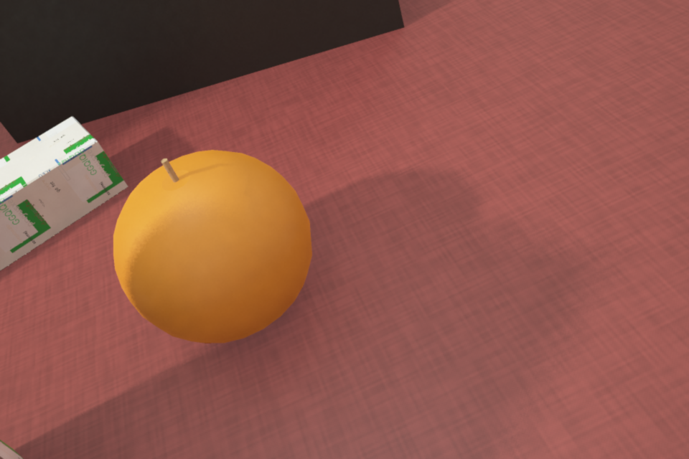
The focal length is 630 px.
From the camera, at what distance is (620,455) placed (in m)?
0.208

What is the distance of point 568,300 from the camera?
25.4 centimetres

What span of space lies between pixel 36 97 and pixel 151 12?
0.361 feet

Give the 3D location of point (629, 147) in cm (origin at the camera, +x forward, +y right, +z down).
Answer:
(30.4, 13.6, -3.9)

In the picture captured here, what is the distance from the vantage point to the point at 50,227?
0.376 metres

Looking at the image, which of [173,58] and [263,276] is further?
[173,58]

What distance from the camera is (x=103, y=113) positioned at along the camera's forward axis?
46.7 cm

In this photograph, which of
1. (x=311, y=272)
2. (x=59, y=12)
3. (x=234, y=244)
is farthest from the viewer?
(x=59, y=12)

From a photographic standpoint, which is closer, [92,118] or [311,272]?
[311,272]

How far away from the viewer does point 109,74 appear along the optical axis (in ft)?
1.464

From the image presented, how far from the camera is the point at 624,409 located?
21.7 cm

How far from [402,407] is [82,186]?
0.795 feet

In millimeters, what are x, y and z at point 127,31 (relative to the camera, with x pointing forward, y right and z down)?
(426, -146, -133)

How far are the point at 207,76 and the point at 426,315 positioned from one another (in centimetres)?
27.2

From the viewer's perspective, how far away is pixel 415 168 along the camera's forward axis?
33.5cm

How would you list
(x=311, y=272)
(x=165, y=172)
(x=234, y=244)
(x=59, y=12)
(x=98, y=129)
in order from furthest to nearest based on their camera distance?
1. (x=98, y=129)
2. (x=59, y=12)
3. (x=311, y=272)
4. (x=165, y=172)
5. (x=234, y=244)

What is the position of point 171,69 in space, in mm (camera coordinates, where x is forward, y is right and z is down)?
(448, -122, -113)

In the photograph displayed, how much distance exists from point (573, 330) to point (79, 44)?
36.4 centimetres

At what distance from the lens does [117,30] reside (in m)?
0.425

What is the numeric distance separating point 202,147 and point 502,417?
260 mm

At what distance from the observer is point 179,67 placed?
448 millimetres

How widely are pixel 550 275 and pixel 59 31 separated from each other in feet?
1.151

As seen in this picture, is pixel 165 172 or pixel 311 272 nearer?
pixel 165 172
